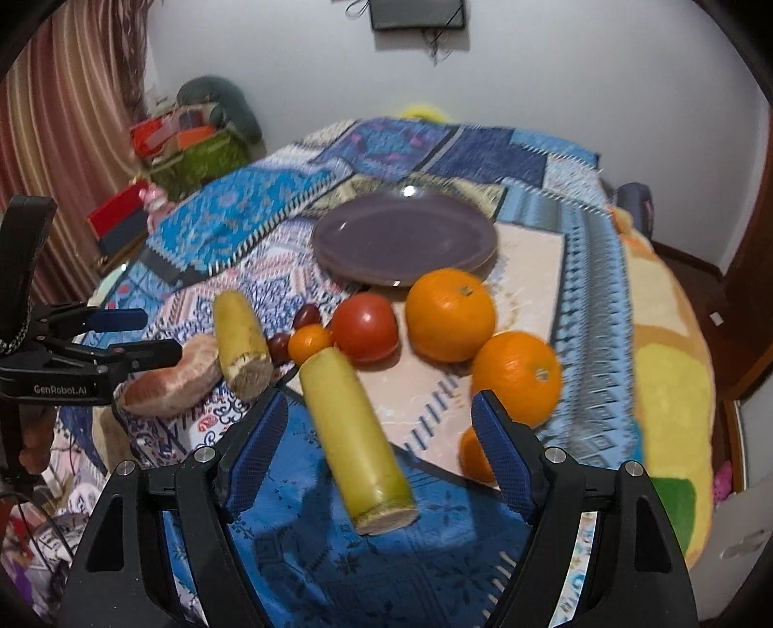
1. Teleop here, how wide is the red tomato so I can set the jaws?
47 millimetres
2. Need to know the nearer one: the red tomato or the cluttered basket.
the red tomato
3. How far does the cluttered basket at (193,150) sit from the peeled pomelo segment at (172,379)?
1461 millimetres
4. Compute the norm of the vector from the purple plate at (404,239) to the red tomato at (365,326).
149 millimetres
